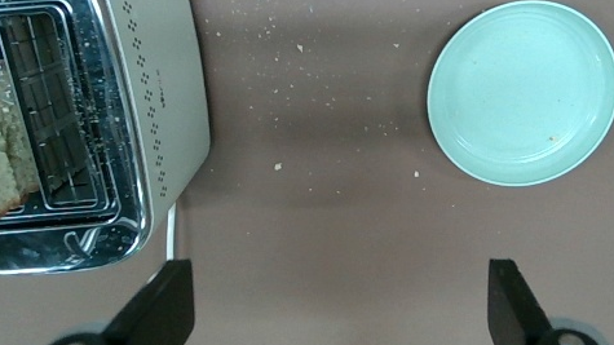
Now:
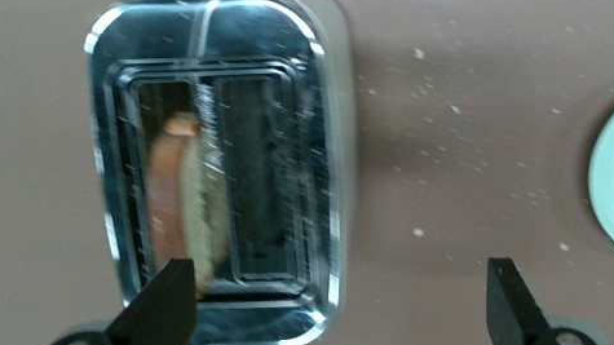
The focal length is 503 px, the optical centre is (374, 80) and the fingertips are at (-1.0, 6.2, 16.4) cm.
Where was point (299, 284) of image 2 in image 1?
[106, 208]
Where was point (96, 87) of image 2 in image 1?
out of view
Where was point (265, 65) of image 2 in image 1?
[43, 0]
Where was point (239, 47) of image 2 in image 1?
out of view
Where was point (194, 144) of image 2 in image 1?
out of view
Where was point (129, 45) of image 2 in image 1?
out of view
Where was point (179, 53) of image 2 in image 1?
out of view
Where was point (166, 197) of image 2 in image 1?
out of view
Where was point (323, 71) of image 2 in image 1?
[97, 4]
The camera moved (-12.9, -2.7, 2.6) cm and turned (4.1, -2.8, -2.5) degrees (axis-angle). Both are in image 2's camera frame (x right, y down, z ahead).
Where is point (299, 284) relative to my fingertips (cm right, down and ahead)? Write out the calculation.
Same point in image 1: (106, 208)
Lens distortion: small
Without the rotation = (106, 208) rotated by (-4.1, 2.8, 2.5) degrees = (126, 232)
Shift in x = 126 - 299 = -173 px
Pixels from centre = 126 - 374 = -248 px
Depth = (focal length * move right - pixels from centre * move ahead) / shift = (503 * (-12.9) - (-248) * 2.6) / (-173) = (-6488.7 - (-644.8)) / (-173) = -5843.9 / (-173) = 33.8 cm
Right of the camera = (x - centre x) * depth / focal length = (299 - 374) * 33.8 / 503 = -5.0 cm
Down from the camera = (y - centre y) * depth / focal length = (284 - 80) * 33.8 / 503 = 13.7 cm
From the fingertips = (right, down, depth) - fingertips = (-5.0, 13.7, 33.8) - (-1.0, 6.2, 16.4) = (-4.0, 7.5, 17.4) cm
Between the fingers? no
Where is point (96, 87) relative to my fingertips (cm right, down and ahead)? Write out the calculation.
Same point in image 1: out of view, so can't triangulate
Estimated depth ~ 30.3 cm
Right of the camera ~ -16.9 cm
Down from the camera ~ 0.4 cm
From the fingertips = (right, down, depth) - fingertips = (-16.9, 0.4, 30.3) - (-1.0, 6.2, 16.4) = (-15.9, -5.8, 13.9) cm
Between the fingers? no
